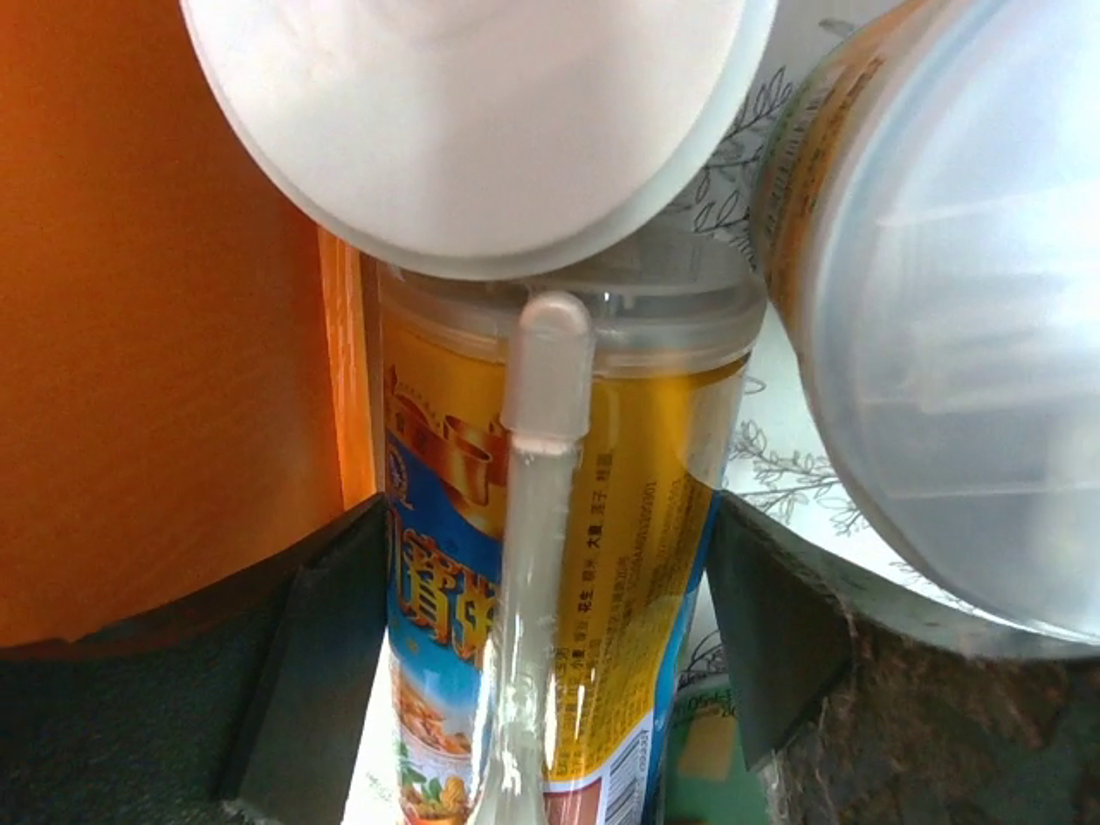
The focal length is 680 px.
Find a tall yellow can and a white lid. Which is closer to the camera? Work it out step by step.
Tall yellow can: pixel (643, 454), depth ≈ 9.7 cm
White lid: pixel (471, 138), depth ≈ 7.4 cm
Comparison: 7.4 < 9.7
Answer: white lid
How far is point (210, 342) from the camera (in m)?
0.119
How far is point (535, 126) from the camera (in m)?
0.072
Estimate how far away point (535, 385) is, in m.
0.086
